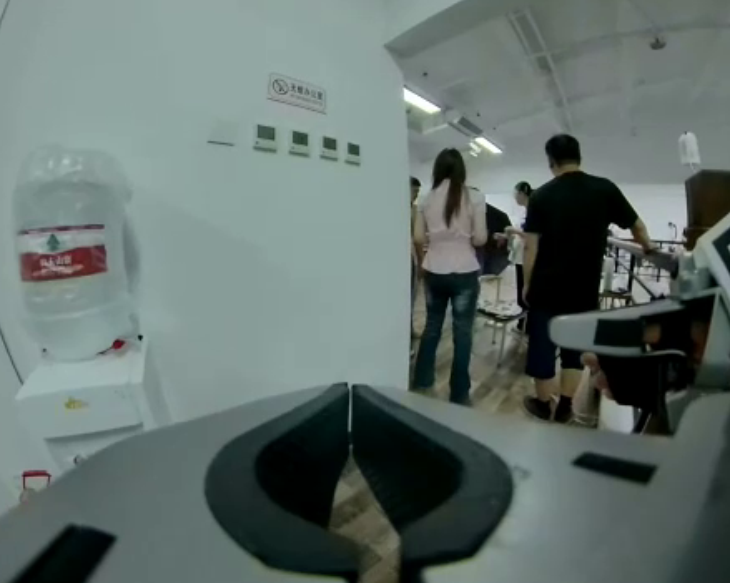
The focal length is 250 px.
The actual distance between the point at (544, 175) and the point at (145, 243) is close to 22.4 feet.
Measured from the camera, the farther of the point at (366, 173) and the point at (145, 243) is the point at (366, 173).
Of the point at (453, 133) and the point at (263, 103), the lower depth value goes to the point at (263, 103).
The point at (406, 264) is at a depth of 4.5 feet.
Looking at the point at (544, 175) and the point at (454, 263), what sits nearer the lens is the point at (454, 263).
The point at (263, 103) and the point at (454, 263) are 4.3 feet apart.
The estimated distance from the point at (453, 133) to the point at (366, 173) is 15.2 feet.
